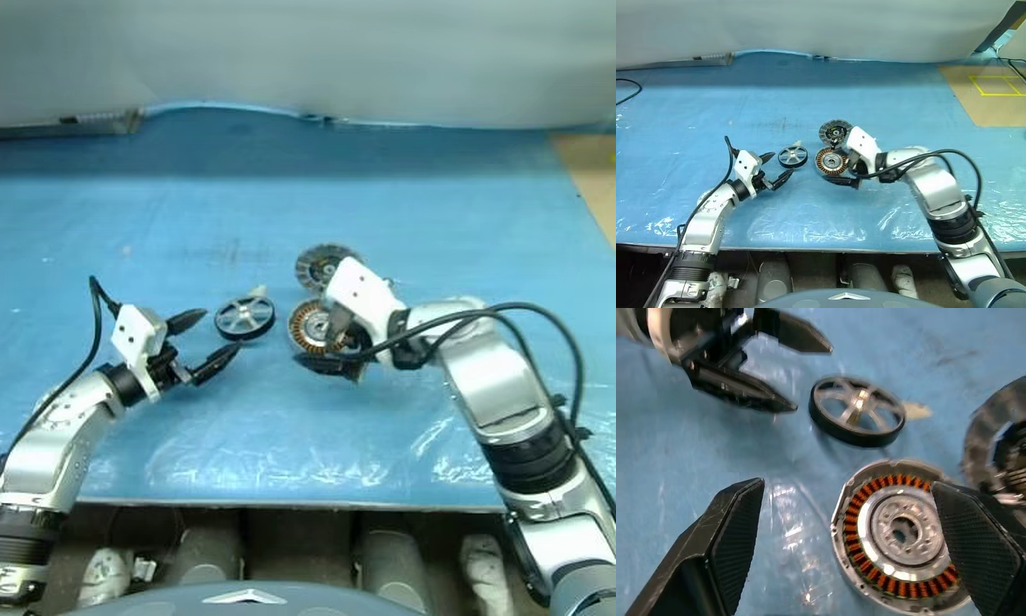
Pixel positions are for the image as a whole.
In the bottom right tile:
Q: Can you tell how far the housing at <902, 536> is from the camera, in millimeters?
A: It's about 158 millimeters away.
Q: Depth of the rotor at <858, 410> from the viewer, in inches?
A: Depth: 8 inches.
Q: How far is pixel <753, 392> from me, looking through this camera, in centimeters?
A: Its depth is about 16 centimeters.
